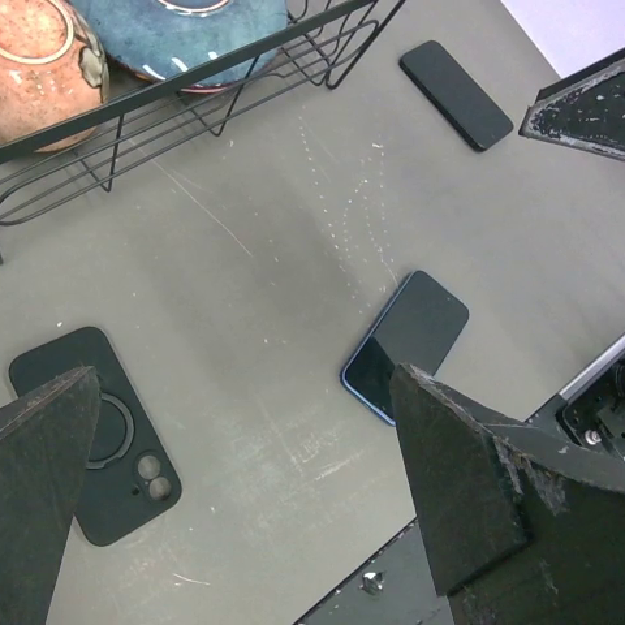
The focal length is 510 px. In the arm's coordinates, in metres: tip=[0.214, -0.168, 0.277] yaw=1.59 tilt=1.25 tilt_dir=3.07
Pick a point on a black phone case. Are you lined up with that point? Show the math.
Black phone case: pixel (116, 504)
Going straight down, the gripper lands at: (158, 459)
Gap right in the picture ≈ -0.029 m
Gap up in the picture ≈ -0.031 m
Picture right, in the arm's axes = (cos(yaw), sin(yaw)) = (cos(1.59), sin(1.59)) = (-0.019, 1.000)
Picture up, in the arm's axes = (-sin(yaw), cos(yaw)) = (-1.000, -0.019)
Move = gap right * picture right + gap up * picture up = -0.029 * (-0.019, 1.000) + (-0.031) * (-1.000, -0.019) = (0.032, -0.028) m
Goal = tip + move = (0.214, -0.168) + (0.032, -0.028) = (0.246, -0.196) m
Distance to move = sqrt(0.032^2 + (-0.028)^2) = 0.043 m
Lined up (within 0.02 m)? 0.043 >= 0.02, so no
